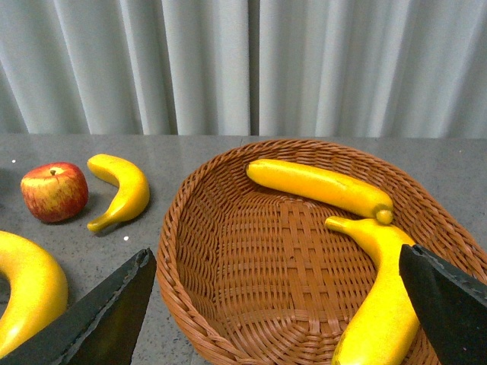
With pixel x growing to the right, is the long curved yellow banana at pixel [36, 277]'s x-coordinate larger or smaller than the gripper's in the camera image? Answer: smaller
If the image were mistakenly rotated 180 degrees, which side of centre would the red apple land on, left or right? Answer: right
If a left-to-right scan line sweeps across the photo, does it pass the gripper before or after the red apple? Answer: after
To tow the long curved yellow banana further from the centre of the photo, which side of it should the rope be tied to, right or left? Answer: left
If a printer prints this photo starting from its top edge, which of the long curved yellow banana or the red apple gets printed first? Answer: the red apple
